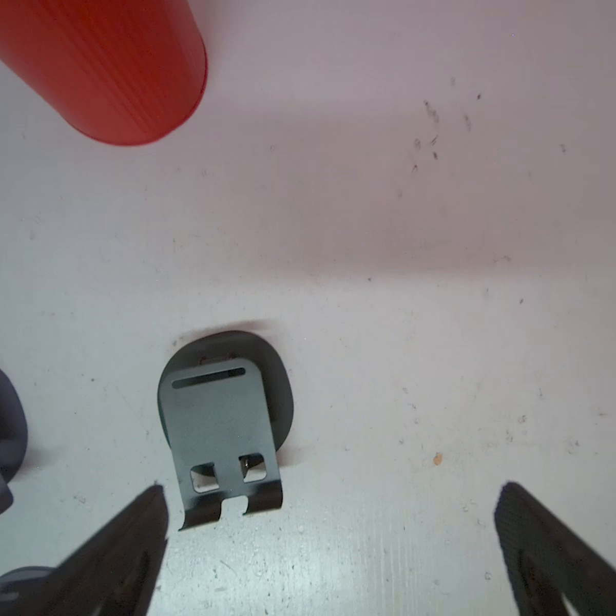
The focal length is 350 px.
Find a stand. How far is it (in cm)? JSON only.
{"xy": [224, 420], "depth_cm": 20.3}
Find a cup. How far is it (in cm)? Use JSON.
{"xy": [116, 70], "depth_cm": 18.6}
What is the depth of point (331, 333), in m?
0.235
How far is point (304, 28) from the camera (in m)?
0.255
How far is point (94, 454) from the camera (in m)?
0.218
